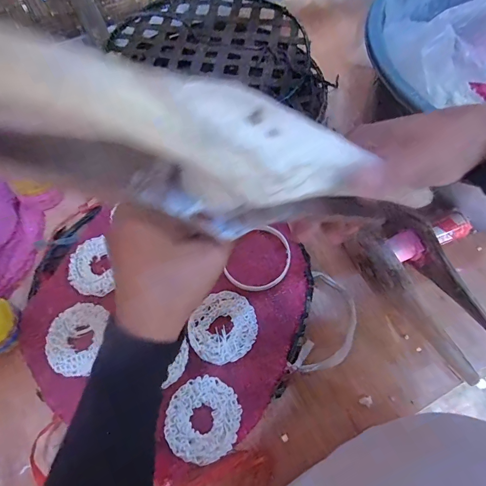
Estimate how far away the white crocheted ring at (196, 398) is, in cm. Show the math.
Opposite edges: (204, 375), (203, 465)
Actual size ≈ 9.3 cm
Size in pixels = √((204 - 203)² + (465 - 375)²) = 90 px
Focal length ≈ 340 px
Depth = focal length × actual size / size in pixels = 340 × 9.3 / 90 = 35.1 cm
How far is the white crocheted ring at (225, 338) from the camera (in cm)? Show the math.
Opposite edges: (222, 291), (222, 365)
Actual size ≈ 8.7 cm
Size in pixels = 365 - 291 = 74 px
Depth = focal length × actual size / size in pixels = 340 × 8.7 / 74 = 40.0 cm
